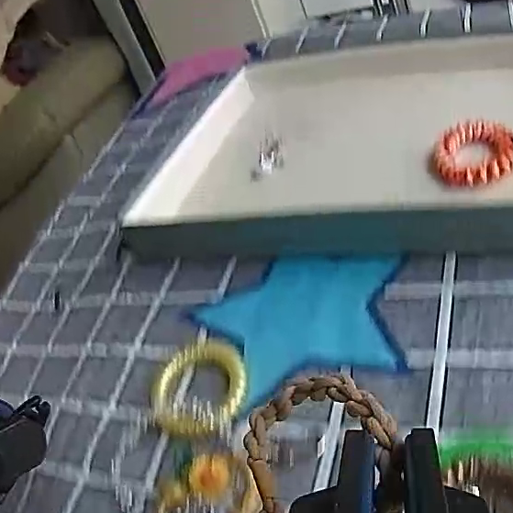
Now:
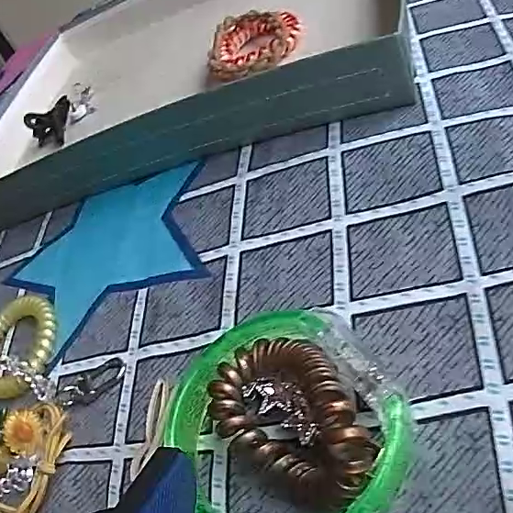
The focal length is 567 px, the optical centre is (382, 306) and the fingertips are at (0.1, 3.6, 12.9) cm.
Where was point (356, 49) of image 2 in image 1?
out of view
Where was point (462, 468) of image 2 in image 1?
out of view
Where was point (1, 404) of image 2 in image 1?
[176, 441]
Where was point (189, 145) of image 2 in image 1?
[396, 241]
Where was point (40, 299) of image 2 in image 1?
[229, 350]
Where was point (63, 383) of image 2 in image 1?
[255, 440]
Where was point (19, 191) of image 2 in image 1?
[212, 234]
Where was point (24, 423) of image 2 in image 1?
[213, 471]
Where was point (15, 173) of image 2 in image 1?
[216, 220]
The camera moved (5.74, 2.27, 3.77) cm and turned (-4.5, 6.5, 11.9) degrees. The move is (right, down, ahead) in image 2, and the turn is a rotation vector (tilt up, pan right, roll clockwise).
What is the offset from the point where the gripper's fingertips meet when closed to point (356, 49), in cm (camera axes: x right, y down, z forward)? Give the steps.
In image 1: out of view, so can't triangulate
Estimated depth ≈ 20.9 cm
Right of the camera ≈ -1.0 cm
Down from the camera ≈ -10.3 cm
Offset = (right, down, depth) - fingertips = (-1.0, -10.3, 20.9) - (0.1, 3.6, 12.9) = (-1.1, -13.9, 8.0) cm
Between the fingers? no
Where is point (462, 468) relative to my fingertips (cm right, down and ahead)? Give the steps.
In image 1: out of view, so can't triangulate
Estimated depth ≈ 14.6 cm
Right of the camera = (x - centre x) * depth / focal length = (462 - 382) * 14.6 / 567 = 2.1 cm
Down from the camera = (y - centre y) * depth / focal length = (468 - 306) * 14.6 / 567 = 4.2 cm
Offset = (right, down, depth) - fingertips = (2.1, 4.2, 14.6) - (0.1, 3.6, 12.9) = (2.0, 0.6, 1.7) cm
Between the fingers? maybe
